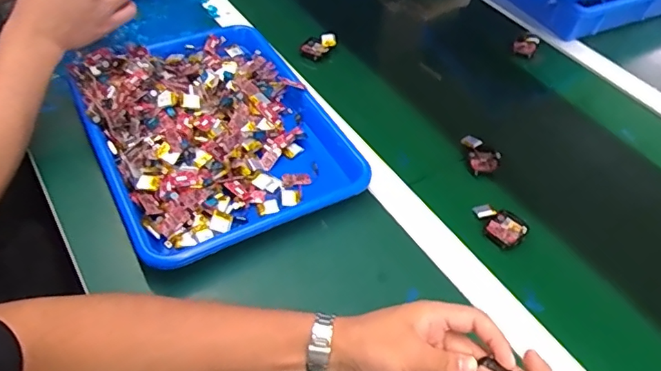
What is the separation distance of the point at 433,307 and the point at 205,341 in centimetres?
17.6

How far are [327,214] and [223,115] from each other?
0.166 metres

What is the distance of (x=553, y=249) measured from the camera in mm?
531

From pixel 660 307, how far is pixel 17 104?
108.9 centimetres

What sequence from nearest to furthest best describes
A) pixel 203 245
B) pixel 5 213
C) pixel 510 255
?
pixel 203 245 < pixel 510 255 < pixel 5 213

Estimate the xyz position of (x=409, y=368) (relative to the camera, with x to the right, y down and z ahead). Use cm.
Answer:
(5.8, 13.4, 38.0)

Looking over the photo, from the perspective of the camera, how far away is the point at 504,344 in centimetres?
38.3

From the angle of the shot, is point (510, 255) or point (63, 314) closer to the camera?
point (63, 314)

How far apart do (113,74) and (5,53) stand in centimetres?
12.4

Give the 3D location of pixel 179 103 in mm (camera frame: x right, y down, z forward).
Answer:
(-166, -91, 574)

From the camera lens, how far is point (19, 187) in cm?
67.1

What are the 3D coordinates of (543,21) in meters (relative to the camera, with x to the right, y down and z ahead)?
(0.327, -0.251, 0.799)

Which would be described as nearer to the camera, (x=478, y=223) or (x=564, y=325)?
(x=564, y=325)

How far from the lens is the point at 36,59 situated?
520 millimetres

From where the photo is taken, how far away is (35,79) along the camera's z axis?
0.524 meters

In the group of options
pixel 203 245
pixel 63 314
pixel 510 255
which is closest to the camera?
pixel 63 314

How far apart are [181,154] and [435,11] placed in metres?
0.841

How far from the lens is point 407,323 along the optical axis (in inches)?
15.65

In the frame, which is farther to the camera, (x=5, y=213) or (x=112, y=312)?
(x=5, y=213)

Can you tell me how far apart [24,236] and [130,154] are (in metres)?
0.277

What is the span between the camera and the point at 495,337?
0.386 m

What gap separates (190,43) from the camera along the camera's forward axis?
67.4 centimetres

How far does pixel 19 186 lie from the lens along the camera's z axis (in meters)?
0.670
